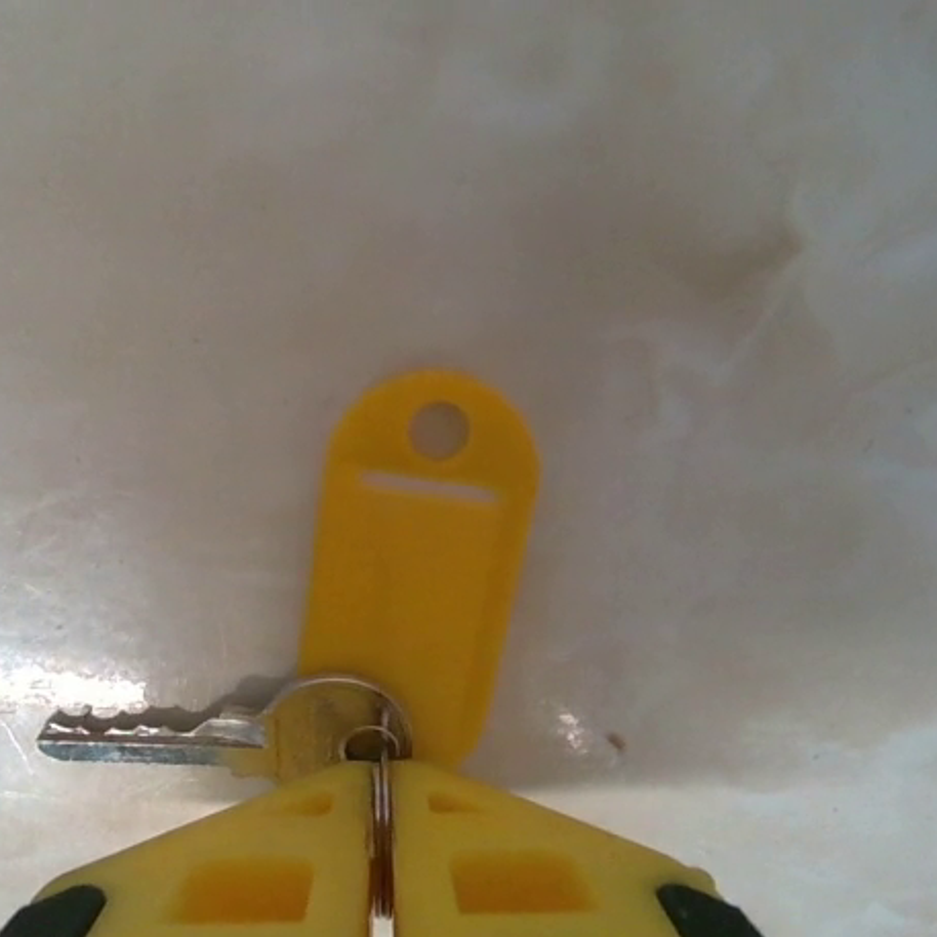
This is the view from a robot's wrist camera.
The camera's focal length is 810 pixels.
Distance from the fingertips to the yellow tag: 0.03 m.
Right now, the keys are 0.03 m from the gripper tips.
